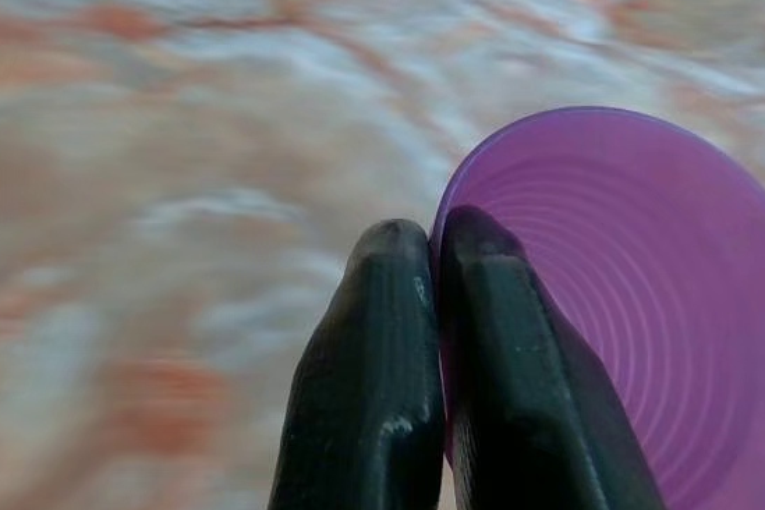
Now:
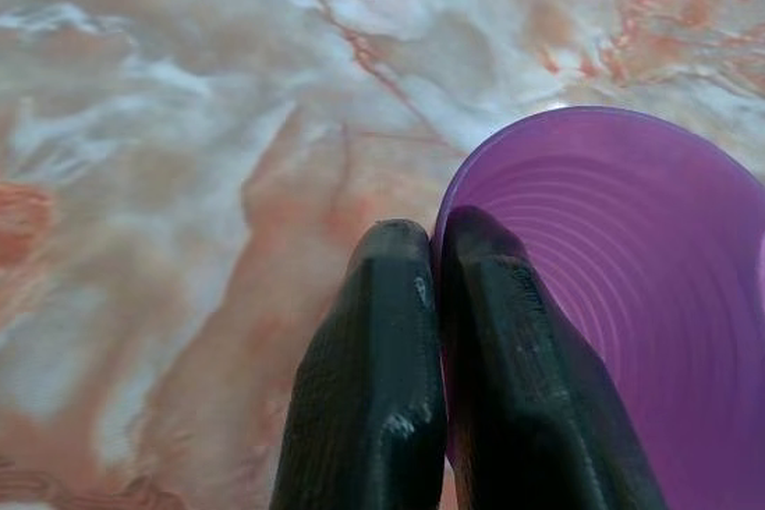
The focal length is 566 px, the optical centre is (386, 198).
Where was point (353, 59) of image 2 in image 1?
hidden
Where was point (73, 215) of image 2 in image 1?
[239, 404]
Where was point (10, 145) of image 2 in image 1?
[194, 325]
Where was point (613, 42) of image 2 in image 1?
hidden
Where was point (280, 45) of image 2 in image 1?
hidden
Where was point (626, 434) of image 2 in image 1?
on the gripper
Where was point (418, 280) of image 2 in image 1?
on the gripper
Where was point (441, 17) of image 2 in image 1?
hidden
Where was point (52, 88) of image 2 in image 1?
[233, 271]
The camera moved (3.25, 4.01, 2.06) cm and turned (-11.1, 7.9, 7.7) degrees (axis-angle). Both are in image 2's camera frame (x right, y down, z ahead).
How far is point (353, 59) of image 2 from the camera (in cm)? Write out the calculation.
Same point in image 1: hidden, so can't triangulate
Depth ≈ 27.2 cm
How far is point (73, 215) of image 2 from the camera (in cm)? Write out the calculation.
Same point in image 1: (239, 404)
Lens distortion: small
Corrected for the turn = (239, 404) rotated by (11.1, -7.9, -7.7) degrees = (185, 315)
Shift in x = 185 - 73 = 112 px
Pixels from centre = 185 - 386 = -201 px
Depth = (focal length · move right - pixels from centre · move ahead) / shift = (566 · 3.25 - (-201) · 2.06) / 112 = (1839.5 - (-414.06)) / 112 = 2253.56 / 112 = 20.1 cm
